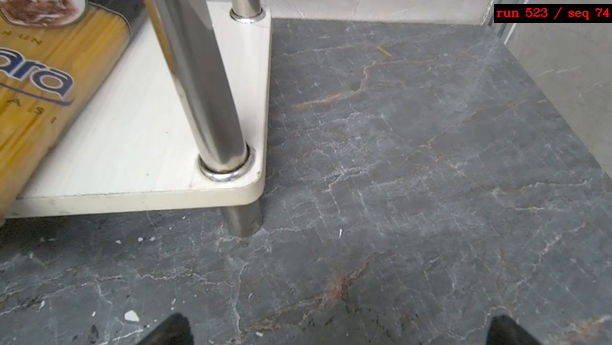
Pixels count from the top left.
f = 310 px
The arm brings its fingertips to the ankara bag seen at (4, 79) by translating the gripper 16.9 centimeters left, 4.9 centimeters up and 9.5 centimeters forward.
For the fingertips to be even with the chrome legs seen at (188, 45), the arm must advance 5.6 centimeters.
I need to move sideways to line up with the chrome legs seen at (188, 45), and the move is 5.5 centimeters left.
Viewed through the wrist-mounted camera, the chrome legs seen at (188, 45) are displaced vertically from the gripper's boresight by 7.0 centimeters up.
